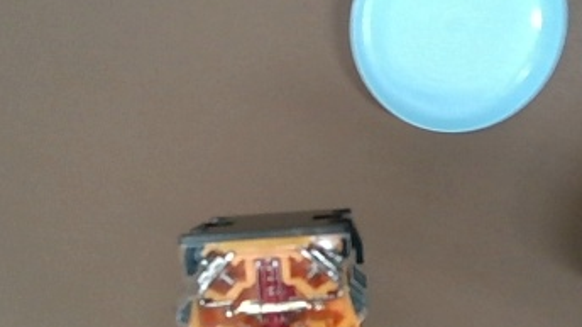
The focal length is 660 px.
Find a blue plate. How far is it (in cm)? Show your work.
Position in the image: (461, 2)
Edges: (351, 21), (565, 21)
Size in the image = 565 − 351 = 214 px
Real size ≈ 18.7 cm
Depth = focal length × real size ÷ size in the image = 660 × 18.7 ÷ 214 = 57.7 cm
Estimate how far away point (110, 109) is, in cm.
58.8
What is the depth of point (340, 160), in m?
0.618
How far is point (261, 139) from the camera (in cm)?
60.6
